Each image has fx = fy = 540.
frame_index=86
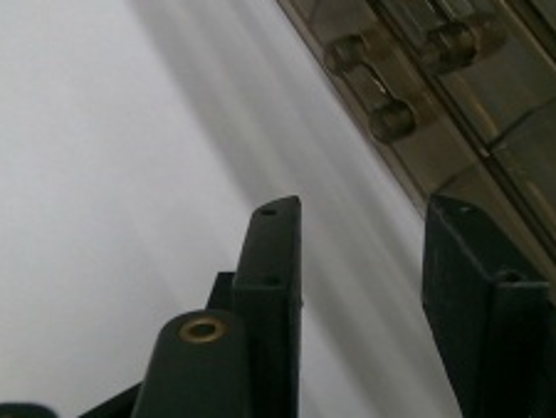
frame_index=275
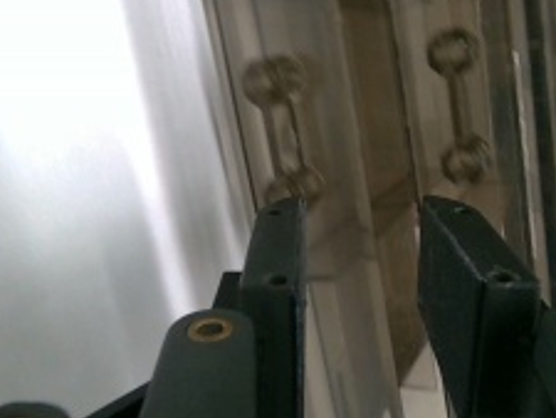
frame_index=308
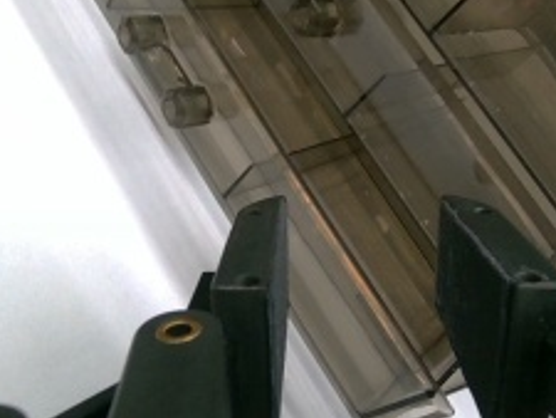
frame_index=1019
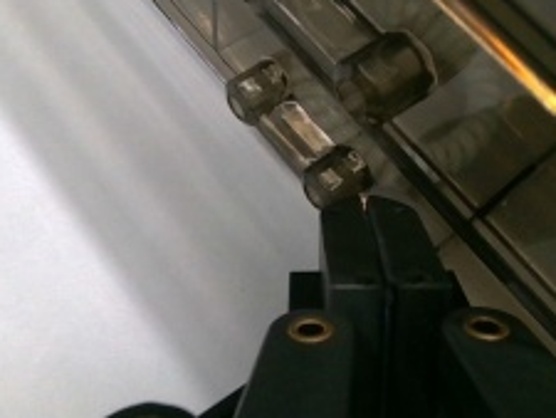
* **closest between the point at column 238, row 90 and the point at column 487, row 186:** the point at column 487, row 186
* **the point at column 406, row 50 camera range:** 3 inches
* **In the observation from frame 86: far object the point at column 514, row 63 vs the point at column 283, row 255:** the point at column 514, row 63
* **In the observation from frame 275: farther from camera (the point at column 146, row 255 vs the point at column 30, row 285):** the point at column 146, row 255
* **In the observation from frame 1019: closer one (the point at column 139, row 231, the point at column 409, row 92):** the point at column 409, row 92
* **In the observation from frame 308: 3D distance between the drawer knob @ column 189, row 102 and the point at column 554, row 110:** 4 inches
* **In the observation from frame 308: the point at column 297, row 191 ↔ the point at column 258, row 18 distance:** 2 inches
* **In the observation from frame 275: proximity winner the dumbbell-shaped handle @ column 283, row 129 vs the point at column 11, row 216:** the point at column 11, row 216
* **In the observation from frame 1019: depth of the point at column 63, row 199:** 5 inches
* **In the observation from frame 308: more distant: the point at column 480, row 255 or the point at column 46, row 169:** the point at column 46, row 169
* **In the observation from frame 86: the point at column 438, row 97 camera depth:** 5 inches
